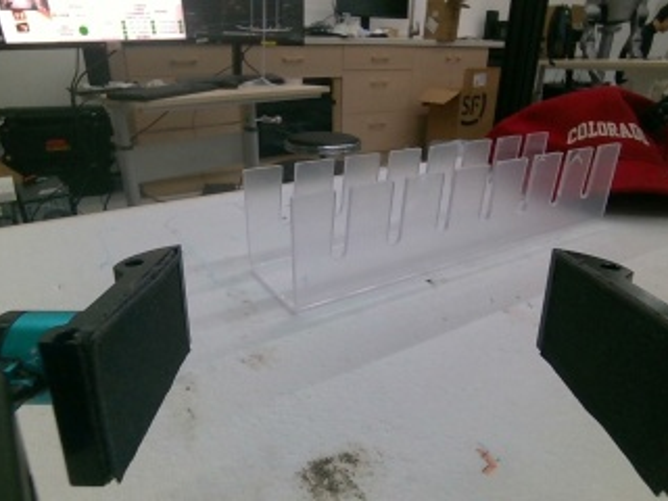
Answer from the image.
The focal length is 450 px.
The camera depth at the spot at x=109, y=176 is 2.48 m.
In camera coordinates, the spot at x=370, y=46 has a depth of 2.87 m.
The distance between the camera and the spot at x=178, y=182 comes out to 2.57 m.
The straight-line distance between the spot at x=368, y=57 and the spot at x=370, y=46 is 0.06 m.
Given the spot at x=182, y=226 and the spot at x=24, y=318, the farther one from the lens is the spot at x=182, y=226.
